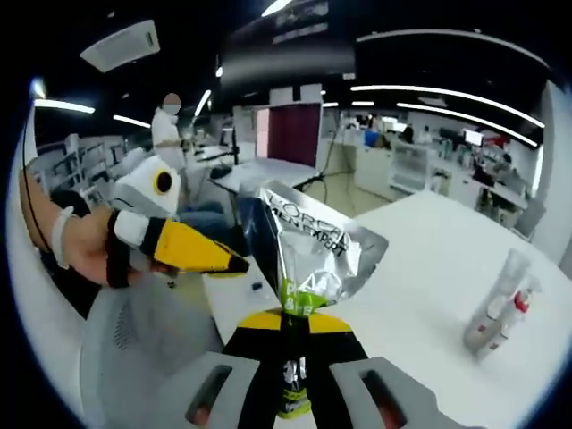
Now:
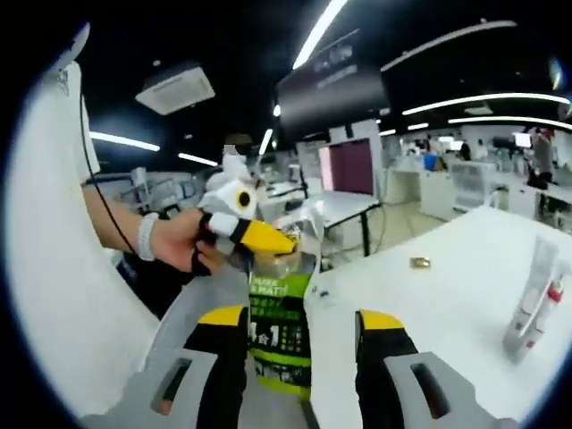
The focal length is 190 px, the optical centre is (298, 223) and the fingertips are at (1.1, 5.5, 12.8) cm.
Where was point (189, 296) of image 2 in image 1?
[102, 315]
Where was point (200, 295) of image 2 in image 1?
[114, 312]
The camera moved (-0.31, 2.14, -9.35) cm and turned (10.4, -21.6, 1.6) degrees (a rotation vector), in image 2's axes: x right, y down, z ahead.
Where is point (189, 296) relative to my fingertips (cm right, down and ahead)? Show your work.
Same point in image 1: (102, 315)
Lens distortion: too large to triangulate
Depth ~ 22.9 cm
Right of the camera ~ -15.8 cm
Down from the camera ~ 10.6 cm
From the fingertips = (right, down, depth) - fingertips = (-15.8, 10.6, 22.9) - (1.1, 5.5, 12.8) = (-16.9, 5.1, 10.1) cm
Between the fingers? no
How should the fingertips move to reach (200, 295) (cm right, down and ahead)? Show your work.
Same point in image 1: (114, 312)
Lens distortion: too large to triangulate
Depth ~ 24.9 cm
Right of the camera ~ -15.0 cm
Down from the camera ~ 11.1 cm
From the fingertips = (right, down, depth) - fingertips = (-15.0, 11.1, 24.9) - (1.1, 5.5, 12.8) = (-16.1, 5.6, 12.1) cm
Between the fingers? no
